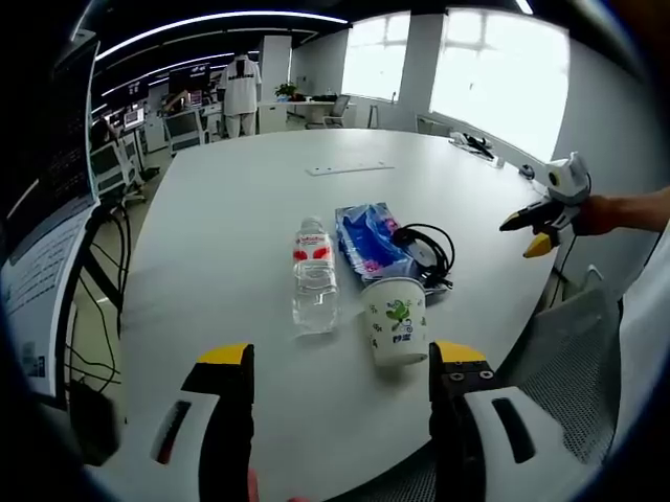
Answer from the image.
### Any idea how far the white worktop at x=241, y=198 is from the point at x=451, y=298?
45.3 centimetres.

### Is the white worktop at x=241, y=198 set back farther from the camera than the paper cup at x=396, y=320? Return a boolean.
True

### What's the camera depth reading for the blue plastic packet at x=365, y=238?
33.1 centimetres.

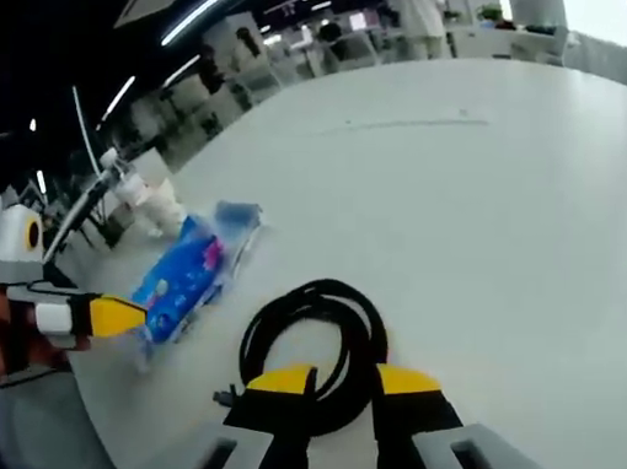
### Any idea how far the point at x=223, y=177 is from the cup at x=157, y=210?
16.0 centimetres.

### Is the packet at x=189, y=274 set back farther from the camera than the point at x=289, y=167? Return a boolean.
False

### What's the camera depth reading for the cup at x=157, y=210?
32.5 centimetres.

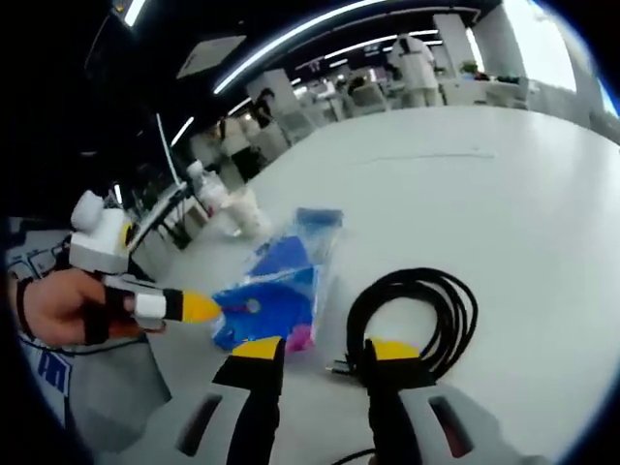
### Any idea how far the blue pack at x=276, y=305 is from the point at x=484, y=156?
43.1 centimetres.

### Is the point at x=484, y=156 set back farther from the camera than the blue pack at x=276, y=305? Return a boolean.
True

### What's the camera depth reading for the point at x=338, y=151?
55.6 centimetres.

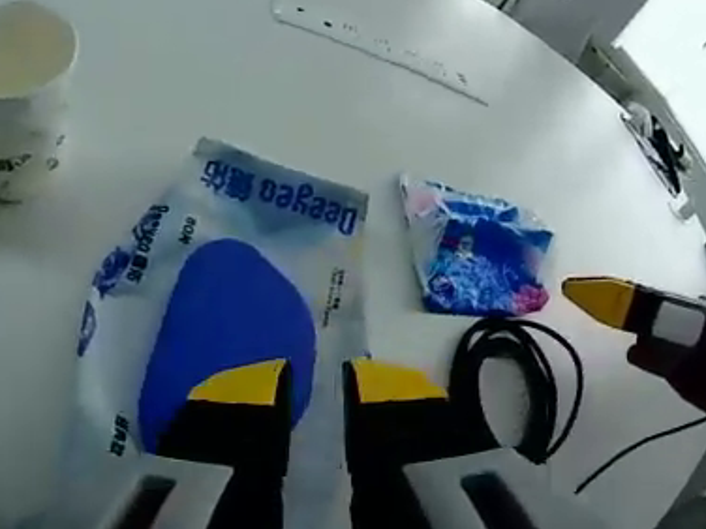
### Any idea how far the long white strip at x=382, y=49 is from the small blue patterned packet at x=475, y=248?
25.8 centimetres.

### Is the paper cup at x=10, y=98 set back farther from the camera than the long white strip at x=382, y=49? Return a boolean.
False

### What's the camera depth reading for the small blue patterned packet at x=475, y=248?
28.4 centimetres.

